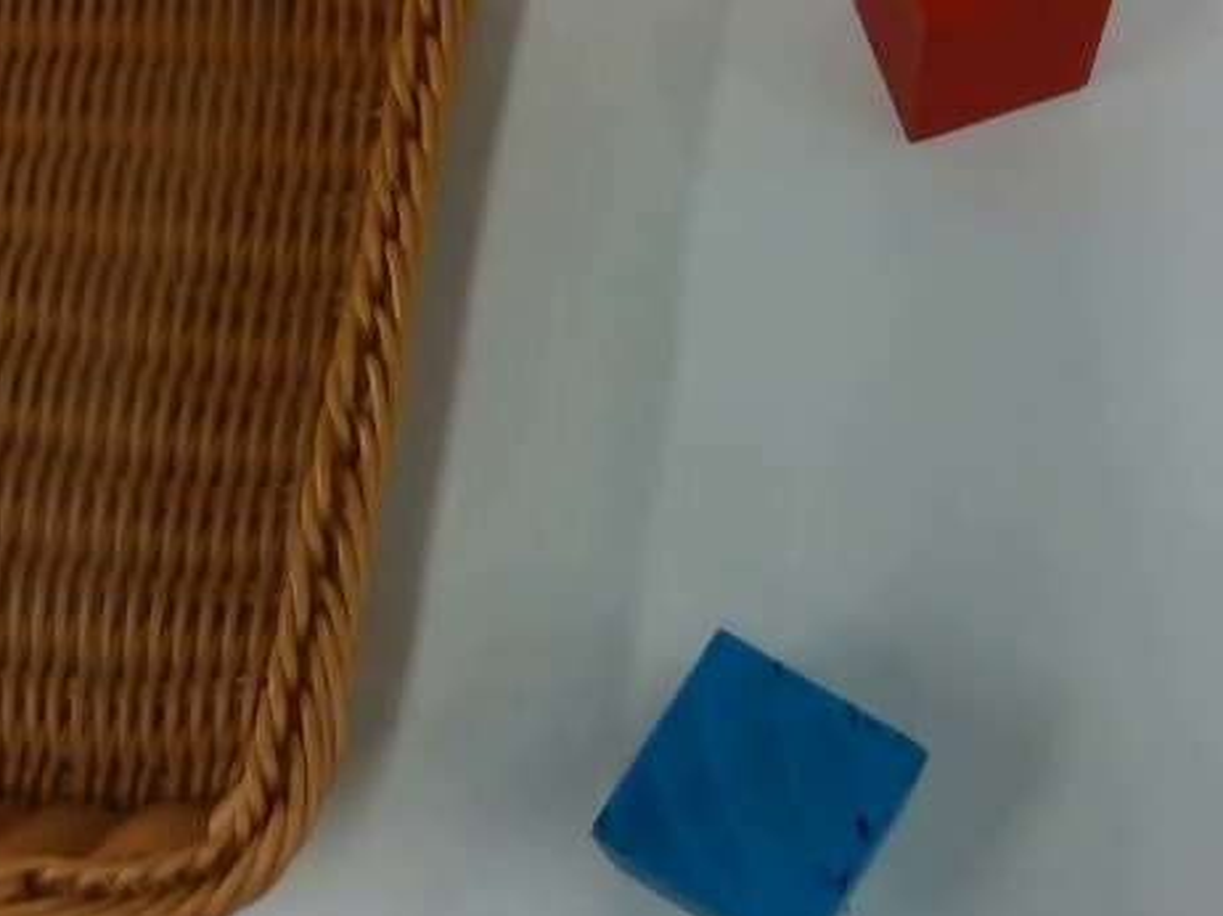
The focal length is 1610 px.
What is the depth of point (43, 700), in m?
0.364
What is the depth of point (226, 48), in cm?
40.5
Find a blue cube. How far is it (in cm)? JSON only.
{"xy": [761, 795], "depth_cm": 31.6}
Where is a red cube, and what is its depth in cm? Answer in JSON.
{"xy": [986, 54], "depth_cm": 37.8}
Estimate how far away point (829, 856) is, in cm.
31.3
